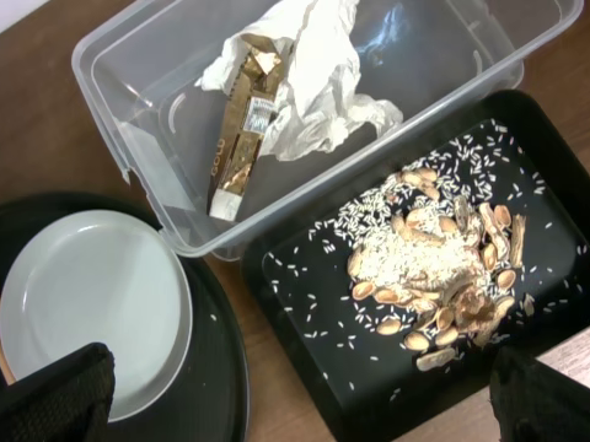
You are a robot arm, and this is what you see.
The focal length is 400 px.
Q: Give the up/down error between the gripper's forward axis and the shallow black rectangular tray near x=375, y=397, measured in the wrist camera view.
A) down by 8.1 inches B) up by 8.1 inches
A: A) down by 8.1 inches
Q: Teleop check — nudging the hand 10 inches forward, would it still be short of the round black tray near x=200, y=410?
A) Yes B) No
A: B) No
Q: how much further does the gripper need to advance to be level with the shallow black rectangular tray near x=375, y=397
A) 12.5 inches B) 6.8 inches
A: B) 6.8 inches
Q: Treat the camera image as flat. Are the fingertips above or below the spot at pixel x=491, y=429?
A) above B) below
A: A) above
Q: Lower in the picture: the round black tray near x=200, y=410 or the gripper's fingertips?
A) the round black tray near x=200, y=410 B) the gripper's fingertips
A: A) the round black tray near x=200, y=410
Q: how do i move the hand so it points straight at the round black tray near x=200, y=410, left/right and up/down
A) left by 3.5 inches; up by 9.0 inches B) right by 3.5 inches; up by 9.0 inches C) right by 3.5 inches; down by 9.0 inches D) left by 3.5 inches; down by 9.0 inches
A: D) left by 3.5 inches; down by 9.0 inches
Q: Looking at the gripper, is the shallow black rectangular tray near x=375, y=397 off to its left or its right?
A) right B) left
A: A) right
